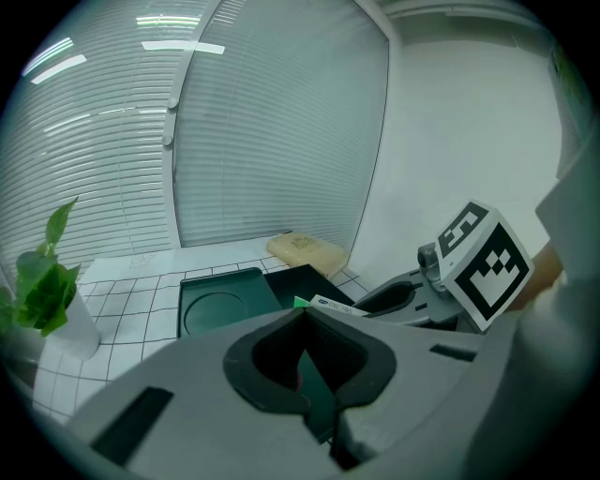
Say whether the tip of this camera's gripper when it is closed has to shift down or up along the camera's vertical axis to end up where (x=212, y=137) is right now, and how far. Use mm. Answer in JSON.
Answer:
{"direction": "up", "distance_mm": 372}

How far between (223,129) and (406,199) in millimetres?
993

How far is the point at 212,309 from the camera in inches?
6.37

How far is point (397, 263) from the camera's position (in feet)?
2.77

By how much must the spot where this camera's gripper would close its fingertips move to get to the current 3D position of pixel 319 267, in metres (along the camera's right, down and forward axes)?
(0.036, 0.016, 0.231)

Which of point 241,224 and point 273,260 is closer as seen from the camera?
point 273,260

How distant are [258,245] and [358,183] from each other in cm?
74.2

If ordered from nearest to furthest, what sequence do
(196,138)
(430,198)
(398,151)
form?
(196,138), (430,198), (398,151)

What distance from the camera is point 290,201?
60.9 cm

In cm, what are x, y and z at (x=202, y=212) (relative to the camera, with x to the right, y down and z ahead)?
(-33.3, -9.2, 42.0)

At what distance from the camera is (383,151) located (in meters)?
0.80

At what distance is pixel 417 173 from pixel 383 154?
270mm

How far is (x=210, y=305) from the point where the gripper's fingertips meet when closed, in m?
0.15

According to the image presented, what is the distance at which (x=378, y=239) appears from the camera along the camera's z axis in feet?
3.10

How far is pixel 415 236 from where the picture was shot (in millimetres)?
738

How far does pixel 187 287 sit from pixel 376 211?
42.00 inches

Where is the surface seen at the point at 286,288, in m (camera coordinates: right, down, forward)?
(-0.033, 0.108, 0.303)

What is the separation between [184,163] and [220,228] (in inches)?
9.83

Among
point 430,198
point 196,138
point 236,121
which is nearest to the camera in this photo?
point 196,138

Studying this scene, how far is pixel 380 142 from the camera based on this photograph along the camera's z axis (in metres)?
0.80

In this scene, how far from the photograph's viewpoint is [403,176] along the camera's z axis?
2.421ft

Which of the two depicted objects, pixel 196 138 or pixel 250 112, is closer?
pixel 196 138

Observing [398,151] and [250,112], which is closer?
[250,112]

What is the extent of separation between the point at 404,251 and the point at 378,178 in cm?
52.9

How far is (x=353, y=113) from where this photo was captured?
1.939ft

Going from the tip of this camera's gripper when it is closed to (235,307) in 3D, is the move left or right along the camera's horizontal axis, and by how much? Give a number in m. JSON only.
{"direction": "left", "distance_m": 0.099}

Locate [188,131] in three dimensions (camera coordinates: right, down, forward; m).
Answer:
(-0.332, -0.320, 0.291)
